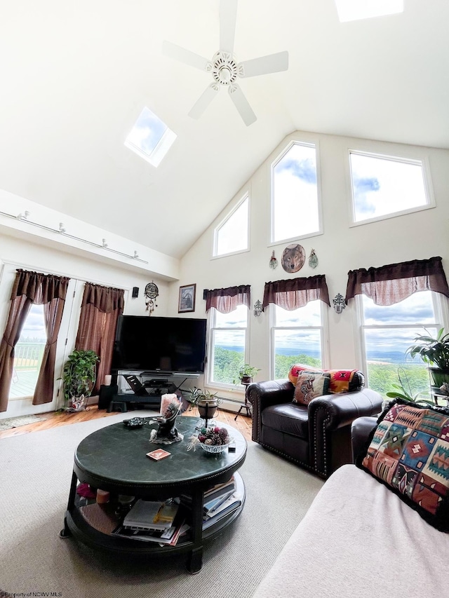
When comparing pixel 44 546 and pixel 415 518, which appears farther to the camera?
pixel 44 546

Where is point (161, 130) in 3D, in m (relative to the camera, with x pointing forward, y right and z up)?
(3.83, -0.95, 2.54)

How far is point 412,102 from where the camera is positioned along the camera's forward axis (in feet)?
8.40

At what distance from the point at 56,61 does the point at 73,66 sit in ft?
0.51

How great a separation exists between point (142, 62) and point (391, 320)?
14.0 feet

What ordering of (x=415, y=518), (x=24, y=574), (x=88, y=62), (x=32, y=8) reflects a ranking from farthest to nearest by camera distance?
(x=88, y=62) → (x=32, y=8) → (x=24, y=574) → (x=415, y=518)

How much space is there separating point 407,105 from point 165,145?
310 centimetres

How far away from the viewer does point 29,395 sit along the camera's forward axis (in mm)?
3779

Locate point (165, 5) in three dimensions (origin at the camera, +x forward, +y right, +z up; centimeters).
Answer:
(255, -59, 294)

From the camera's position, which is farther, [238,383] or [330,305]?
[238,383]

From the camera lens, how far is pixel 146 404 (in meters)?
4.12

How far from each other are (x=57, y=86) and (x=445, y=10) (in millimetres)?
3530

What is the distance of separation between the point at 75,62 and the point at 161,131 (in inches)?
51.5

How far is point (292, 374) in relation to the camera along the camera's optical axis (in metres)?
3.12

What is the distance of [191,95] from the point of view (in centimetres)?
343

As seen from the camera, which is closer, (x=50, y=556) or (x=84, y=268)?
(x=50, y=556)

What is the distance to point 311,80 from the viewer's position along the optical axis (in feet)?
9.98

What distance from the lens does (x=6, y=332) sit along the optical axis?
3553 mm

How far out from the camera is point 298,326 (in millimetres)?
3887

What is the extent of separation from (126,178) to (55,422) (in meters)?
3.69

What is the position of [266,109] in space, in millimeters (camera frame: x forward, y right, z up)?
(3854, 633, 2881)

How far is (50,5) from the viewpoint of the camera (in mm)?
2266

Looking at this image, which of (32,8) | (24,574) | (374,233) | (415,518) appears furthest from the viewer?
(374,233)
